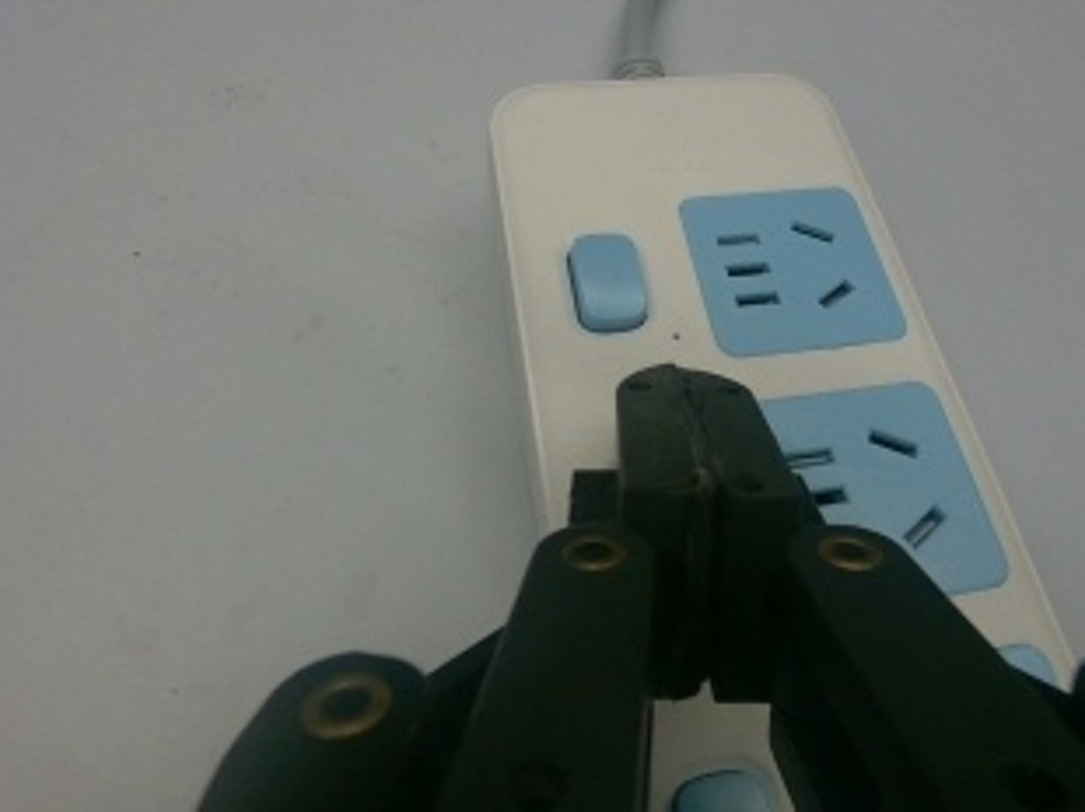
gripper opening for the blue switch seen at (610, 292)	12 mm
the power strip seen at (701, 250) depth estimate	133 mm
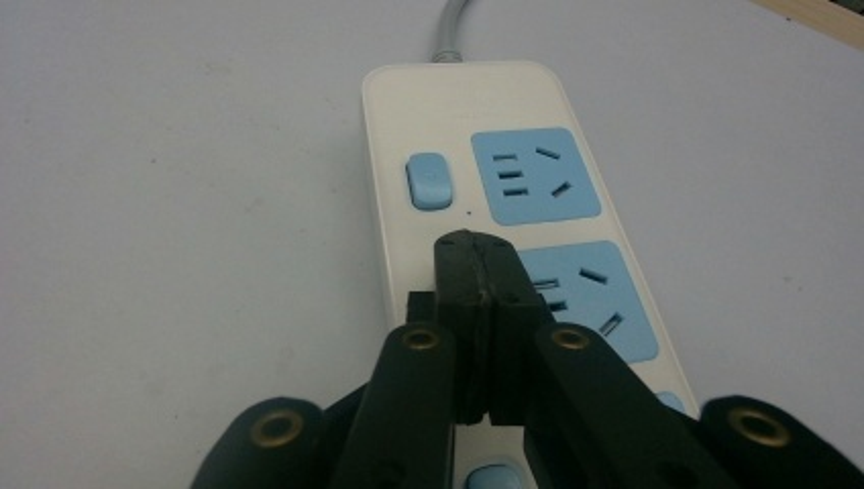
the blue switch seen at (430, 186) depth estimate	125 mm
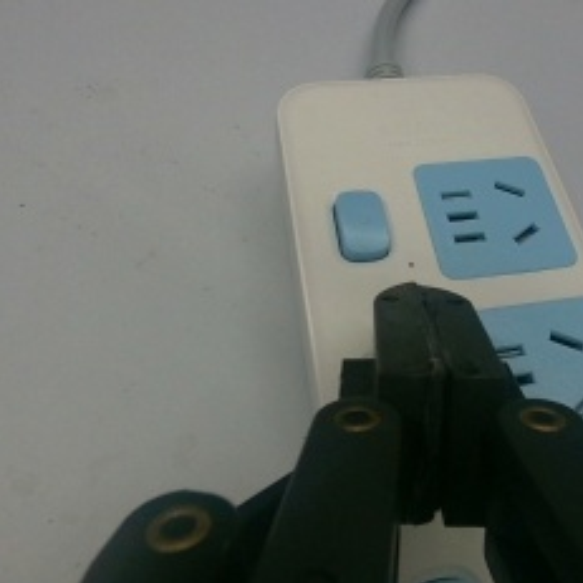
the blue switch seen at (362, 223) depth estimate	126 mm
